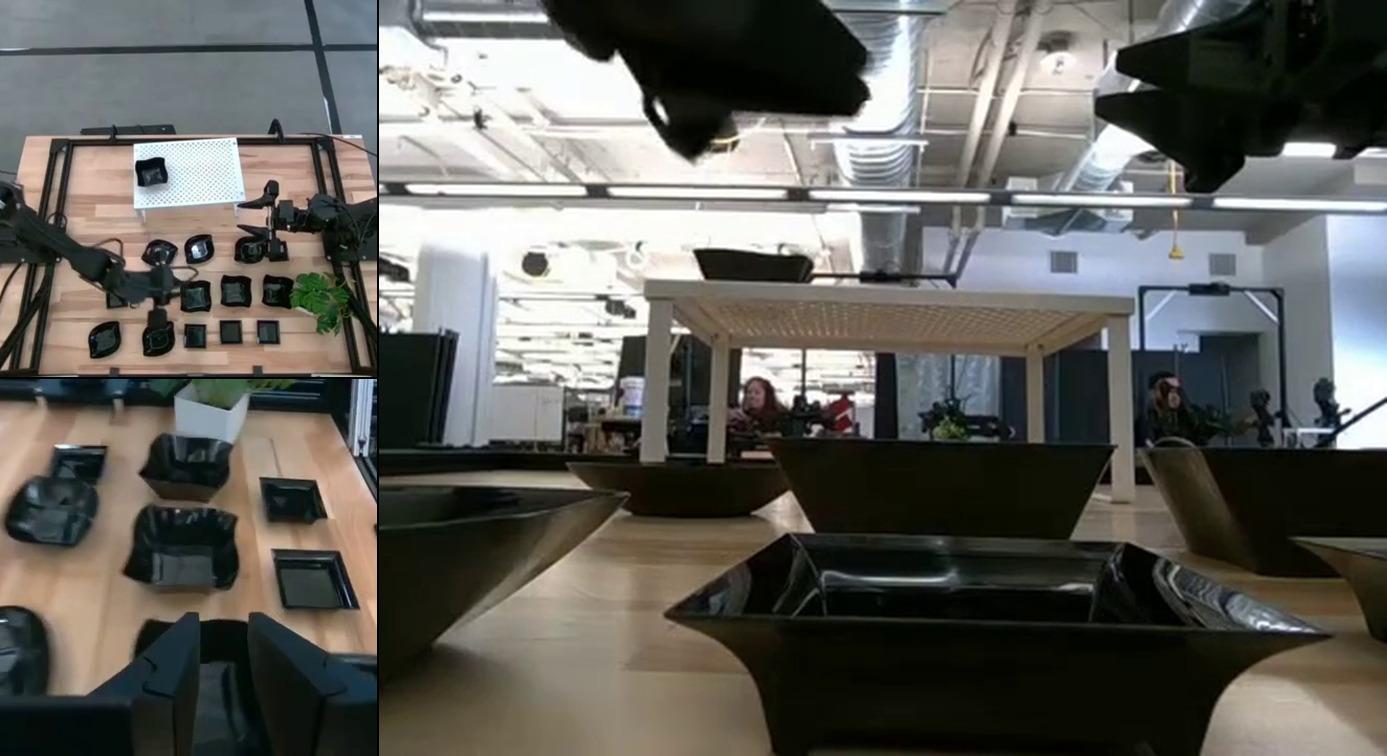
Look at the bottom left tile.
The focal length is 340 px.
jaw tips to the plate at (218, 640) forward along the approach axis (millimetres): 115
